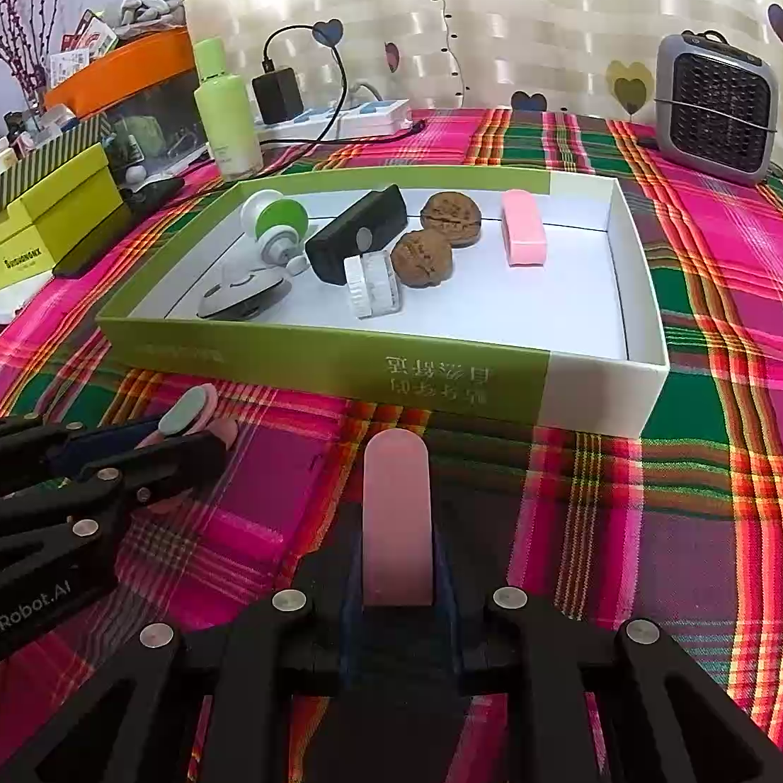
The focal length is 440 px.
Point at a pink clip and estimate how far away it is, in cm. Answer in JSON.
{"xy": [523, 230], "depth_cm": 18.6}
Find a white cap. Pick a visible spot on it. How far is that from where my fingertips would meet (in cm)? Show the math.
Where the fingertips would meet: pixel (396, 526), depth: about 12.9 cm
White cap: pixel (374, 290), depth: about 17.4 cm
Ahead = object depth - fingertip depth = 17.4 - 12.9 = 4.5 cm
Right of the fingertips: about -0.9 cm
Down from the fingertips: about -8.4 cm
Straight-line distance = sqrt(ahead^2 + right^2 + down^2) = sqrt(4.5^2 + (-0.9)^2 + (-8.4)^2) = 9.6 cm
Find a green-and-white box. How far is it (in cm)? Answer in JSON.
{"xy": [492, 348], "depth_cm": 12.1}
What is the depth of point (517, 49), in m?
0.38
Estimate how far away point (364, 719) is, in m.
0.09
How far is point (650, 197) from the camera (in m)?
0.24
